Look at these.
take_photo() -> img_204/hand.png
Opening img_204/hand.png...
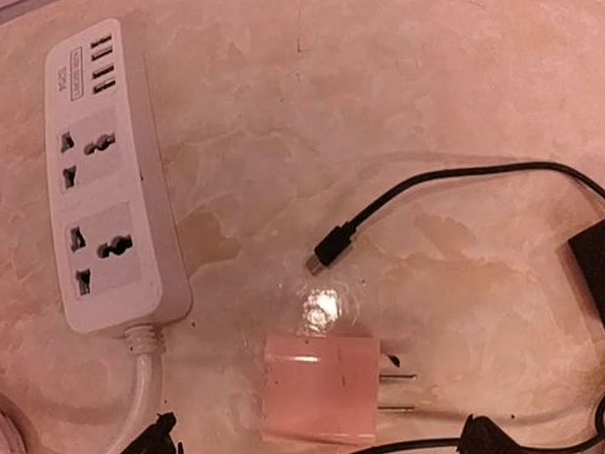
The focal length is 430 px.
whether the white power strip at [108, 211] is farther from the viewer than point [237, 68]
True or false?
False.
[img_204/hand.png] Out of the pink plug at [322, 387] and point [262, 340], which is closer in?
The pink plug at [322, 387].
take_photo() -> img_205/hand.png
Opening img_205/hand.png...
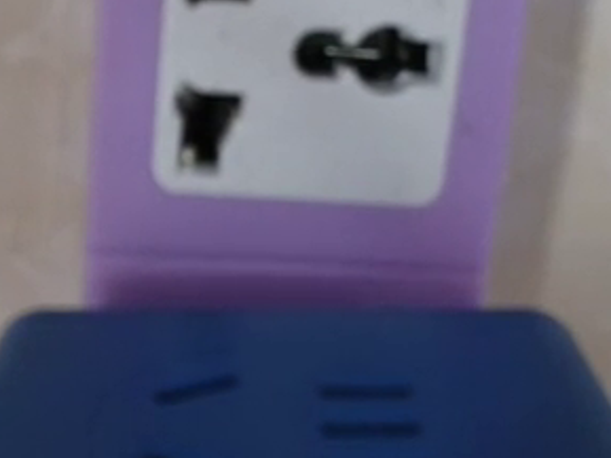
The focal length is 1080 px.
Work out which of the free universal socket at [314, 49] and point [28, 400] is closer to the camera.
Point [28, 400].
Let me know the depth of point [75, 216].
Approximately 15.2 cm.
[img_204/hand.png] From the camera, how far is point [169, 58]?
Approximately 22.3 cm.
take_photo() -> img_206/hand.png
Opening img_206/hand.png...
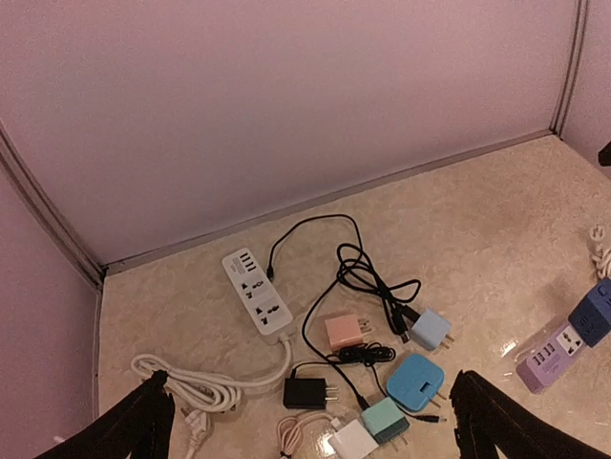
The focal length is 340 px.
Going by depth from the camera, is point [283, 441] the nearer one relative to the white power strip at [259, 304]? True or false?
True.
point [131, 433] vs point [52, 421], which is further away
Point [52, 421].
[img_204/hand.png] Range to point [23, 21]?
Approximately 25.4 cm.
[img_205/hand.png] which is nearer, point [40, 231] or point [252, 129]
Point [252, 129].
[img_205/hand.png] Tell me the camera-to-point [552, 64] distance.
Approximately 15.5 cm.
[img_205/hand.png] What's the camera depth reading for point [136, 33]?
Approximately 11.4 cm.
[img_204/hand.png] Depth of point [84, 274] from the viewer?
Approximately 16.9 cm.
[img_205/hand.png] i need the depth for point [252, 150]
Approximately 12.0 cm.
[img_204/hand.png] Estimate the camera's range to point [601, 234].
Approximately 14.6 cm.
